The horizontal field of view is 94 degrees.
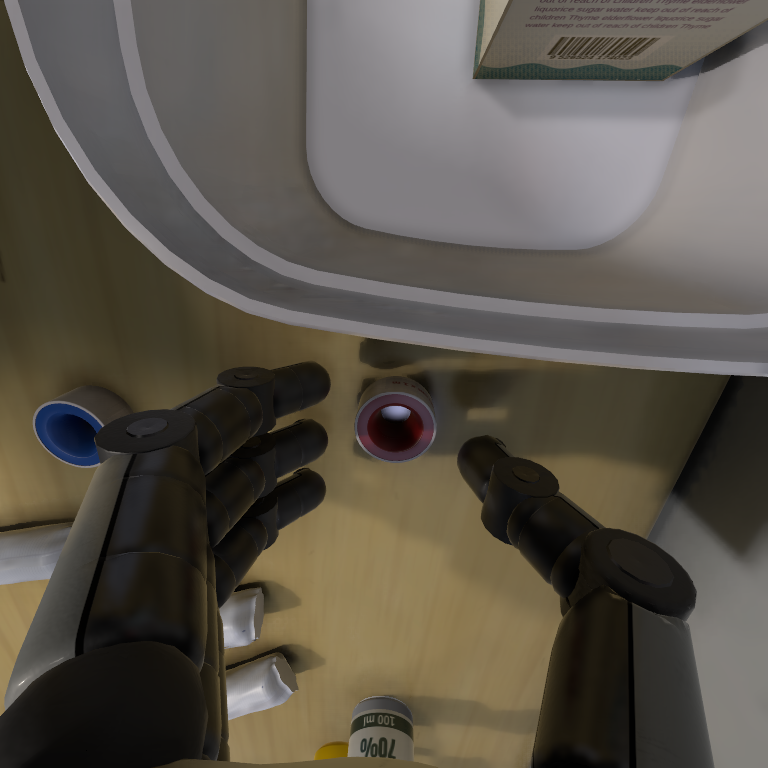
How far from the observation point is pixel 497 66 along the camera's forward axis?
100 mm

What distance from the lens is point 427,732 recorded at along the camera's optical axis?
260 mm

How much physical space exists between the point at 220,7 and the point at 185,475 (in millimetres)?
90

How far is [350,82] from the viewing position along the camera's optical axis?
110 millimetres

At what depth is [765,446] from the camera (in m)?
0.134

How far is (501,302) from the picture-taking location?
65mm

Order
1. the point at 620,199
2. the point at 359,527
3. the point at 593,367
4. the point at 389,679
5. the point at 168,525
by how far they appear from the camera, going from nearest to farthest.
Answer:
the point at 168,525, the point at 620,199, the point at 593,367, the point at 359,527, the point at 389,679

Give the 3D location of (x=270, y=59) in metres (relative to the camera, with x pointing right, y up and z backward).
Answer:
(-0.029, 0.082, -0.090)

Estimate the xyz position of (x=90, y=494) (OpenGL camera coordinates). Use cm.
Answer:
(-4.7, -1.8, -5.7)

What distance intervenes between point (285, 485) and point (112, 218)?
11.8cm

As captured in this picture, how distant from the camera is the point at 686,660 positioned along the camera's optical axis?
62 mm

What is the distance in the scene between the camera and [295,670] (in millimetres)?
237

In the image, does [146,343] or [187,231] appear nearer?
[187,231]

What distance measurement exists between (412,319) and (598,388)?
12.7cm

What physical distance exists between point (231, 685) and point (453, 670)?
13.9 centimetres

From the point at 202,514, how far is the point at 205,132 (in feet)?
0.232

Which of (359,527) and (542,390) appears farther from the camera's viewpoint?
(359,527)

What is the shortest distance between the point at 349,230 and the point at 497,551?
172 millimetres

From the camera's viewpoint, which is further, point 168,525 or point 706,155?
point 706,155

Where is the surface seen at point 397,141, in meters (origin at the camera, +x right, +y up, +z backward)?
(0.004, 0.079, -0.116)

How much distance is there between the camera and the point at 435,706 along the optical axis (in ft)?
0.808

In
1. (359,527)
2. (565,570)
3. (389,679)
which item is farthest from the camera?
(389,679)

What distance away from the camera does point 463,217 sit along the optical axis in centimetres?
12.4
